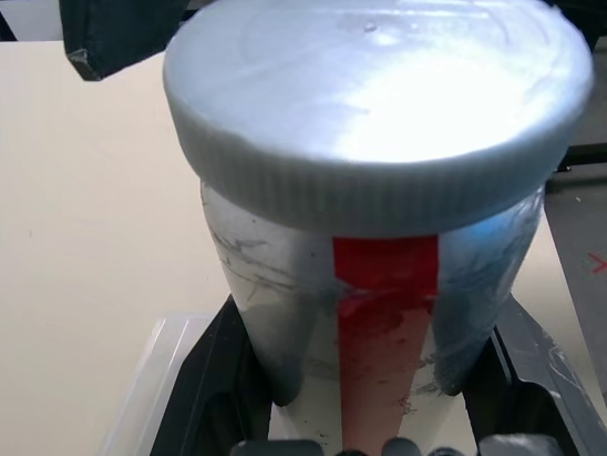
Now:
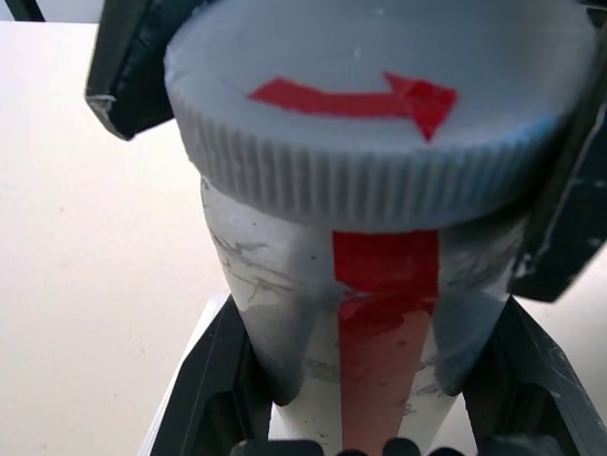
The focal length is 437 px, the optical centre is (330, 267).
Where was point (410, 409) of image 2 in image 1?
on the gripper
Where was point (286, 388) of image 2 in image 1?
on the gripper
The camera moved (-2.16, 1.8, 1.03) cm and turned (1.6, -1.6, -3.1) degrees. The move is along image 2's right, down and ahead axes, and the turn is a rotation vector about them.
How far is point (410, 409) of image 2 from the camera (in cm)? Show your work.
In image 1: it moves with the camera, so can't triangulate
Depth: about 8.7 cm
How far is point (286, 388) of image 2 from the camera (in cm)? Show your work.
In image 1: it moves with the camera, so can't triangulate
Depth: about 8.9 cm
